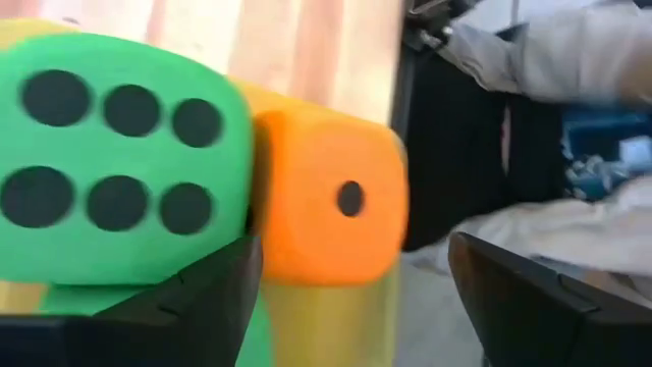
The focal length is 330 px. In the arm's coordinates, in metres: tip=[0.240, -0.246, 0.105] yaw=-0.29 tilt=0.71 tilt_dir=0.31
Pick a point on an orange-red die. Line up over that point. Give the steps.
Orange-red die: pixel (330, 204)
Spot straight below the gripper: (308, 235)
Error right in the image: about 0.012 m
Error up in the image: about 0.012 m
Image right, in the arm's axes = (cos(yaw), sin(yaw)) = (cos(-0.29), sin(-0.29)) = (0.958, -0.286)
Image up, in the arm's axes = (-sin(yaw), cos(yaw)) = (0.286, 0.958)
Move = error right * image right + error up * image up = 0.012 * (0.958, -0.286) + 0.012 * (0.286, 0.958) = (0.015, 0.008) m
Target = tip + move = (0.240, -0.246) + (0.015, 0.008) = (0.255, -0.238) m
Distance to move = sqrt(0.015^2 + 0.008^2) = 0.017 m
Already lined up (within 0.02 m)? 0.017 < 0.02, so yes
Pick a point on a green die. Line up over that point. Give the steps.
Green die: pixel (117, 167)
Spot straight below the gripper: (308, 235)
Error right in the image: about -0.067 m
Error up in the image: about 0.024 m
Image right, in the arm's axes = (cos(yaw), sin(yaw)) = (cos(-0.29), sin(-0.29)) = (0.958, -0.286)
Image up, in the arm's axes = (-sin(yaw), cos(yaw)) = (0.286, 0.958)
Move = error right * image right + error up * image up = -0.067 * (0.958, -0.286) + 0.024 * (0.286, 0.958) = (-0.057, 0.042) m
Target = tip + move = (0.240, -0.246) + (-0.057, 0.042) = (0.183, -0.204) m
Distance to move = sqrt((-0.057)^2 + 0.042^2) = 0.071 m
Already lined up (within 0.02 m)? 0.071 >= 0.02, so no
